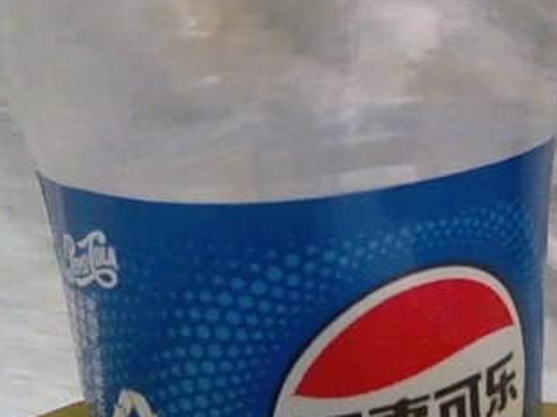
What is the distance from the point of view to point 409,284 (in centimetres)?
6.1

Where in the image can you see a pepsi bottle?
(283,105)

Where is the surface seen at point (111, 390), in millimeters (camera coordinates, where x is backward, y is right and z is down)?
(-67, -15, 17)

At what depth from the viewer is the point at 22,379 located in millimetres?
150

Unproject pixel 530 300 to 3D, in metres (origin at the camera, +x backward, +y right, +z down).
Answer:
(-0.071, 0.025, 0.009)

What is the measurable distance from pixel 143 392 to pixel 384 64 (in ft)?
0.36

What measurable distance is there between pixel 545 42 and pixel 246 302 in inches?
5.28

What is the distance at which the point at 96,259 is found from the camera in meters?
0.06

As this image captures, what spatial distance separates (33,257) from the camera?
0.15 meters

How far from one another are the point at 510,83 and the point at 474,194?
112mm

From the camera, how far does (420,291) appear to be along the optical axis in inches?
2.41

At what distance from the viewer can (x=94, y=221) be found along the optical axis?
0.06m

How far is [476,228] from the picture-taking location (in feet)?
0.21

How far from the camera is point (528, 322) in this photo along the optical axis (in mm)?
71
